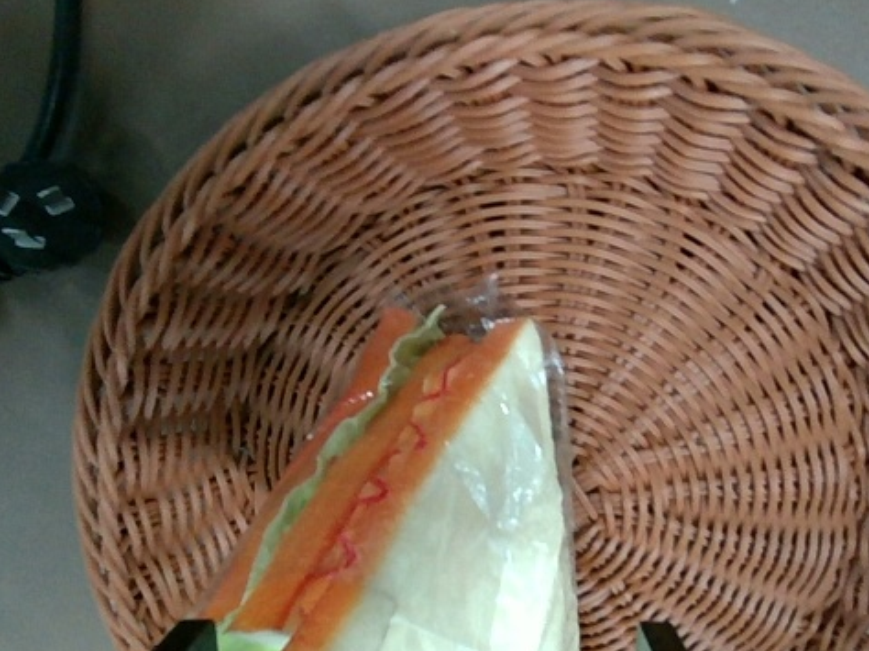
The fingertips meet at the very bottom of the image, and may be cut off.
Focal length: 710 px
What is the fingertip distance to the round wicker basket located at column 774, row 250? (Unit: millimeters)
154mm
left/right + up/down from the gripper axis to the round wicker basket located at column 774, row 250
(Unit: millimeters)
102mm to the right / 90mm up
